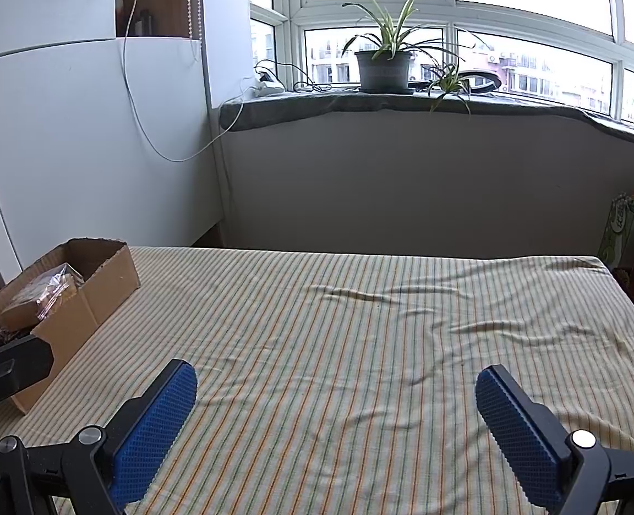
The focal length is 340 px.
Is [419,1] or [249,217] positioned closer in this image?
[249,217]

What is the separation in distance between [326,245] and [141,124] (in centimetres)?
55.4

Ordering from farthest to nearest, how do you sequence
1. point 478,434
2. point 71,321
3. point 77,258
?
point 77,258 → point 71,321 → point 478,434

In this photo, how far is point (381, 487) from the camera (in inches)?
7.03

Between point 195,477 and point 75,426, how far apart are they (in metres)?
0.13

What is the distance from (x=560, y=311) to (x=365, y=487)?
11.21 inches

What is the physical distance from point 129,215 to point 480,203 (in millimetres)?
783

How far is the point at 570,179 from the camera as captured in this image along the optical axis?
2.160 ft

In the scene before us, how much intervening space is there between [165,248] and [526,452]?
21.02 inches

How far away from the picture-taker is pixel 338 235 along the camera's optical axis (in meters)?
0.88

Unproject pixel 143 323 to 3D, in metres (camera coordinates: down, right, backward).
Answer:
(0.073, -0.200, -0.347)

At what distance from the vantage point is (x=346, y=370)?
277 millimetres

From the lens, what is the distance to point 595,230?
69.8cm

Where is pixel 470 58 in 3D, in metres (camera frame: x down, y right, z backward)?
(-0.893, 0.668, -1.205)

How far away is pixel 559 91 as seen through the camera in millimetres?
1140

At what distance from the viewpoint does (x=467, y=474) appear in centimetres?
17.5

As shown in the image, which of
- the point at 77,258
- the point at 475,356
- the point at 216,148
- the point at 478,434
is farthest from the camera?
the point at 216,148

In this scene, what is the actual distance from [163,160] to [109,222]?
20.2cm

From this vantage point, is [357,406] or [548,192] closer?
[357,406]

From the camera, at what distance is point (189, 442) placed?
0.22 meters

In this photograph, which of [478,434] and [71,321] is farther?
[71,321]

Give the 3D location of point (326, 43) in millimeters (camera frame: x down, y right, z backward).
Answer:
(-985, 30, -1340)

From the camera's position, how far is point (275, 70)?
1.27 meters
